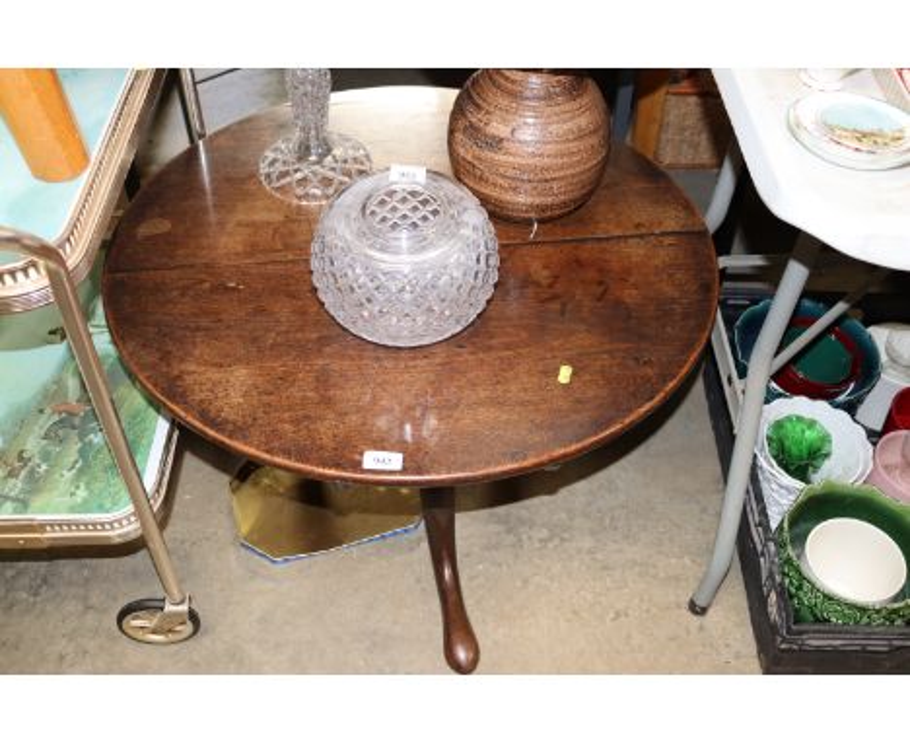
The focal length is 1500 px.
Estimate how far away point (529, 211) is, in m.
1.91
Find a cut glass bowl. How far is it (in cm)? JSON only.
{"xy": [405, 259], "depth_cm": 171.6}
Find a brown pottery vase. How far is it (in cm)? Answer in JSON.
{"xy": [529, 141], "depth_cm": 183.3}
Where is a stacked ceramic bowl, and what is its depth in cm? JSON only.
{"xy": [817, 362], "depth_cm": 236.9}
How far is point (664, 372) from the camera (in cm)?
179.6
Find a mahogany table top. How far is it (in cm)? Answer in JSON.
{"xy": [436, 397], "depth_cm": 176.7}
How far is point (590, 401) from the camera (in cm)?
176.6
